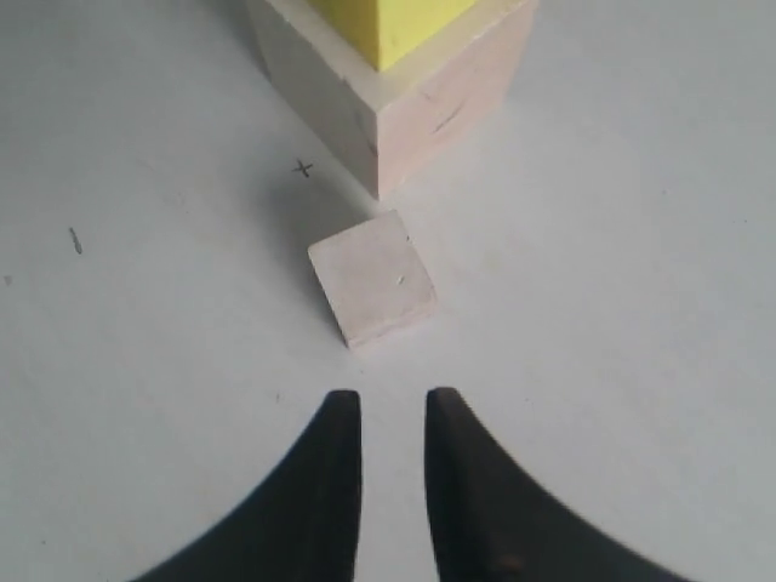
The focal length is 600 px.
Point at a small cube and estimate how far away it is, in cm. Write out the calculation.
Location: (370, 272)
Edge pixels: (352, 228), (395, 327)
Apparent span = √((395 − 352)² + (327 − 228)²) = 108 px
Physical span ≈ 4.1 cm
Distance from the camera = focal length × physical span ÷ apparent span = 600 × 4.1 ÷ 108 = 22.8 cm
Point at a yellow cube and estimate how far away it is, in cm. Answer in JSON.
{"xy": [383, 29], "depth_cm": 18.3}
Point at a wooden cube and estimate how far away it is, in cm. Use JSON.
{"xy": [383, 121], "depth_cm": 20.8}
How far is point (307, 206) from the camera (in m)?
0.275
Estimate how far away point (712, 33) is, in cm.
29.9
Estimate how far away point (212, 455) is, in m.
0.245
